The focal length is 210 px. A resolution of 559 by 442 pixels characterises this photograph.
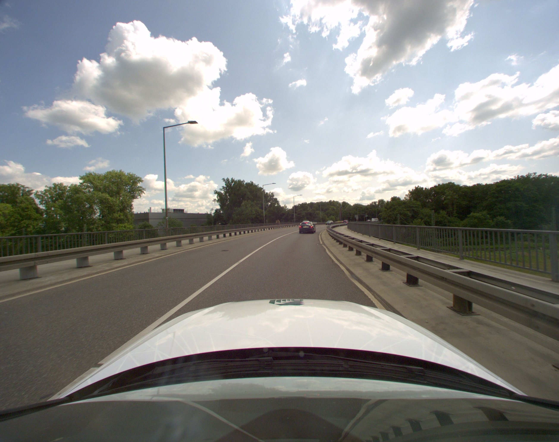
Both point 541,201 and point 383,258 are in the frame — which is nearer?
point 383,258

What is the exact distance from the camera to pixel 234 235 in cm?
2148

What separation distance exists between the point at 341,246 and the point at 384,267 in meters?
5.77

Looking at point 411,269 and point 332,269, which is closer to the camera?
point 411,269

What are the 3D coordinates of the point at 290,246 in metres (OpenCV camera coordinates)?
(0.41, 1.59, 12.71)

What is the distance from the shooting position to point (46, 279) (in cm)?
537

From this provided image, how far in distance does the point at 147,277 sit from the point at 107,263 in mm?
2990

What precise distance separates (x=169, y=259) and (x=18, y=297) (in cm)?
444

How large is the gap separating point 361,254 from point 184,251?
8269 millimetres

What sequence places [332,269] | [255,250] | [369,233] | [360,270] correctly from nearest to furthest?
[360,270] → [332,269] → [255,250] → [369,233]

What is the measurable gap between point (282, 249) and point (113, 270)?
7.16m

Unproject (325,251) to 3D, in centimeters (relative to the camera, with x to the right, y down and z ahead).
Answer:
(206, 155, 1038)

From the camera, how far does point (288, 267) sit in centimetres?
689

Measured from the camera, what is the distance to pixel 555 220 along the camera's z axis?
74978 millimetres

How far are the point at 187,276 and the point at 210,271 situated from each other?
0.72 metres

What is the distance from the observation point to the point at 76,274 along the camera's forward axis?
5828 mm

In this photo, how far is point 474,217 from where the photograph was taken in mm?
66157

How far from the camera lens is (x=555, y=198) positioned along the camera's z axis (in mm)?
75246

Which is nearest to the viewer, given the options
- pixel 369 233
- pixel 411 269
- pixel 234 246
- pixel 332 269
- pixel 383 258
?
pixel 411 269

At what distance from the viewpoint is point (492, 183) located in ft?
262

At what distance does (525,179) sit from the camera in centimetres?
7966

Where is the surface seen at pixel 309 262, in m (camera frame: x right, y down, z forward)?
(0.98, 1.57, 7.87)

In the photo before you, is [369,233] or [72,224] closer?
[369,233]
